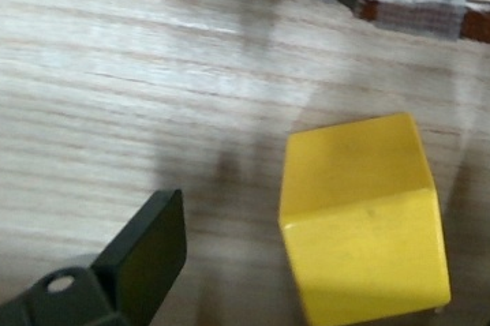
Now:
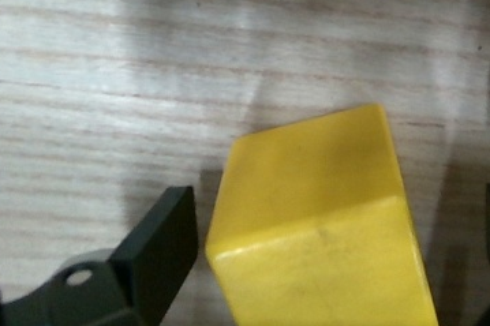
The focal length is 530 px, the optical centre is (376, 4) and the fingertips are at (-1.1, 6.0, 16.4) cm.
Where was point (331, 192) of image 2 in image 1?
[376, 183]
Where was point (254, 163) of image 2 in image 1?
[311, 154]
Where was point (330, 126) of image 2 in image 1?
[371, 129]
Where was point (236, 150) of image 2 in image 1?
[294, 144]
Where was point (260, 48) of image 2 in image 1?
[317, 62]
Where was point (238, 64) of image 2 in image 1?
[298, 74]
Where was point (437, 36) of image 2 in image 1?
[461, 61]
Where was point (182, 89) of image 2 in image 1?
[251, 91]
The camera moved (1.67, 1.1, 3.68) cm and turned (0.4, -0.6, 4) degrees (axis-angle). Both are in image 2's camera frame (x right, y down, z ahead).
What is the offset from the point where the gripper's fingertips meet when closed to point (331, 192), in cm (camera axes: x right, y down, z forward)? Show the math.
Same point in image 1: (376, 183)
Lens distortion: small
Corrected for the turn = (376, 183) rotated by (-0.4, 0.6, -4) degrees = (394, 187)
Disparity in x = 394 - 331 = 63 px
Pixels from centre = 394 - 376 = 18 px
Depth = (focal length * move right - pixels from centre * move ahead) / disparity = (530 * 1.67 - 18 * 3.68) / 63 = (885.1 - 66.24) / 63 = 818.86 / 63 = 13.0 cm
Right of the camera = (x - centre x) * depth / focal length = (331 - 376) * 13.0 / 530 = -1.1 cm
Down from the camera = (y - centre y) * depth / focal length = (192 - 4) * 13.0 / 530 = 4.6 cm
Offset = (right, down, depth) - fingertips = (-1.1, 4.6, 13.0) - (-1.1, 6.0, 16.4) = (0.0, -1.4, -3.4) cm
Would the fingertips close on that exact spot? maybe
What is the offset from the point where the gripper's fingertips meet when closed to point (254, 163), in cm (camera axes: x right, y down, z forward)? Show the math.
Same point in image 1: (311, 154)
Lens distortion: small
Corrected for the turn = (311, 154) rotated by (-0.4, 0.6, -4) degrees = (327, 162)
Disparity in x = 327 - 254 = 73 px
Pixels from centre = 327 - 376 = -49 px
Depth = (focal length * move right - pixels from centre * move ahead) / disparity = (530 * 1.67 - (-49) * 3.68) / 73 = (885.1 - (-180.32)) / 73 = 1065.42 / 73 = 14.6 cm
Right of the camera = (x - centre x) * depth / focal length = (254 - 376) * 14.6 / 530 = -3.4 cm
Down from the camera = (y - centre y) * depth / focal length = (163 - 4) * 14.6 / 530 = 4.4 cm
Offset = (right, down, depth) - fingertips = (-3.4, 4.4, 14.6) - (-1.1, 6.0, 16.4) = (-2.3, -1.6, -1.8) cm
Would the fingertips close on that exact spot? no
